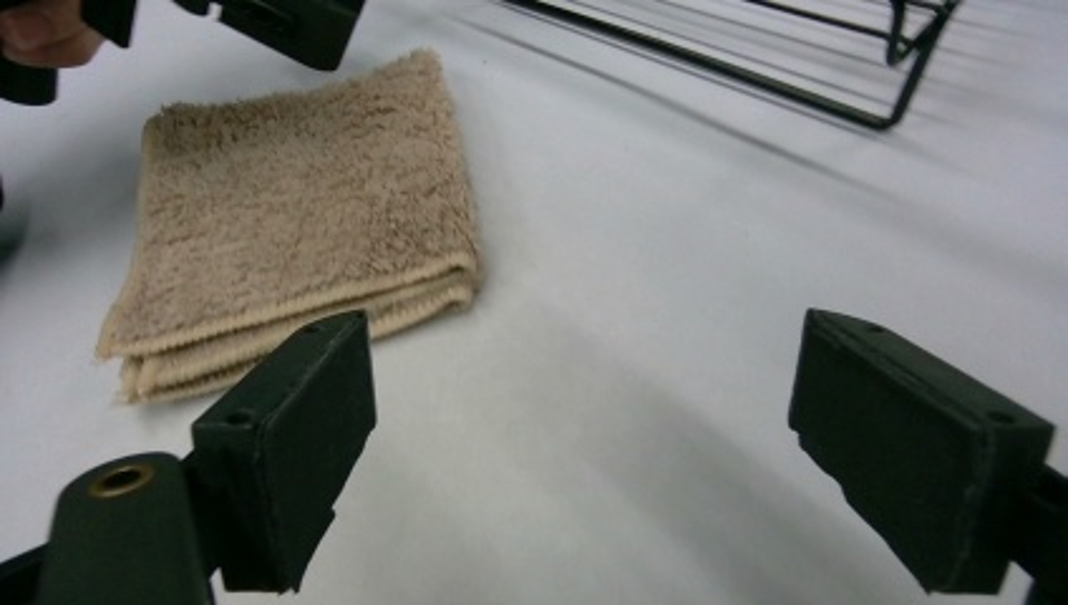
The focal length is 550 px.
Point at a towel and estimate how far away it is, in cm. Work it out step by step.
Pixel: (306, 205)
Endpoints: (131, 262), (470, 187)
Size in pixels = sqrt((470 - 131)^2 + (262 - 187)^2) = 347 px
Physical size: about 12.4 cm
Distance from the camera = focal length * physical size / size in pixels = 550 * 12.4 / 347 = 19.7 cm
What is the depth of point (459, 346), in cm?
17.0
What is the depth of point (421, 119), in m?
0.21
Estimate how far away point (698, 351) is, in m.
0.15
